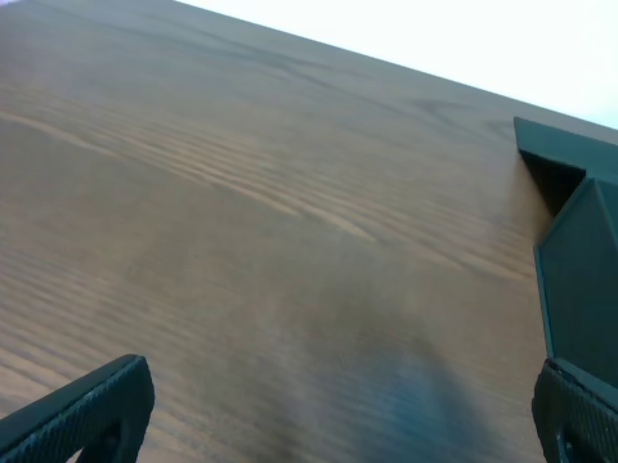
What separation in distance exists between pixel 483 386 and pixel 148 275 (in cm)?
22.1

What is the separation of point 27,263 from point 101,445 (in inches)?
9.13

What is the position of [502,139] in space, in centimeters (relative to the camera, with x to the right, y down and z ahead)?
(22.1, -10.5, 46.0)

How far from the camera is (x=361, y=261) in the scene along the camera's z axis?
305 millimetres

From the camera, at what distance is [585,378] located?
3.00 inches

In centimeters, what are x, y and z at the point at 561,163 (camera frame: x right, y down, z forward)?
(27.3, -7.3, 43.0)

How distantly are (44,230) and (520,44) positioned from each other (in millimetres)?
550

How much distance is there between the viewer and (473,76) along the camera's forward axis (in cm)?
55.2

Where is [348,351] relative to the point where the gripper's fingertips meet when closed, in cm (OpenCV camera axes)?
(1.8, 3.9, 15.8)

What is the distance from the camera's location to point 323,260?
11.90 inches

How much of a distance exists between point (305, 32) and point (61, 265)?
0.46 meters

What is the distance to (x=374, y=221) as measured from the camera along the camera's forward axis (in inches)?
13.29

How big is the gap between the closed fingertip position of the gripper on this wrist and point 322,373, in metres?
0.15

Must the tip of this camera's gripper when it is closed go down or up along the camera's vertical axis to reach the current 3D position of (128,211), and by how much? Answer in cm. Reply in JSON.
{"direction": "up", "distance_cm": 4.8}

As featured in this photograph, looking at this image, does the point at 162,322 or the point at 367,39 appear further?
the point at 367,39

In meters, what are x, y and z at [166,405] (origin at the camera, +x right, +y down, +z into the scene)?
(-0.073, 0.090, 0.220)

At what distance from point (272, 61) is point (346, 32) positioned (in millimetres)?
128

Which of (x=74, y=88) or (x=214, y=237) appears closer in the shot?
(x=214, y=237)

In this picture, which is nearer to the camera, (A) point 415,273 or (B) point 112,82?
(A) point 415,273

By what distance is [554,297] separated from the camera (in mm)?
283

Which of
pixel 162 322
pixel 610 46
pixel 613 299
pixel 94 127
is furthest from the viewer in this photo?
pixel 610 46

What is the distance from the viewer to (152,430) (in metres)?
0.21

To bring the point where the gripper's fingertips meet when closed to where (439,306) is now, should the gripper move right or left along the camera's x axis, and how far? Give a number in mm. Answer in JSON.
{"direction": "right", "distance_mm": 85}

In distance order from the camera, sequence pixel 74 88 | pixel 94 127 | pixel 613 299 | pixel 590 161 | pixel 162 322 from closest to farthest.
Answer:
1. pixel 613 299
2. pixel 162 322
3. pixel 94 127
4. pixel 74 88
5. pixel 590 161

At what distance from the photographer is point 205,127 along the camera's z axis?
1.312 ft

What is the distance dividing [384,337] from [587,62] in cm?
47.5

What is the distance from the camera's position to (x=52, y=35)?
489mm
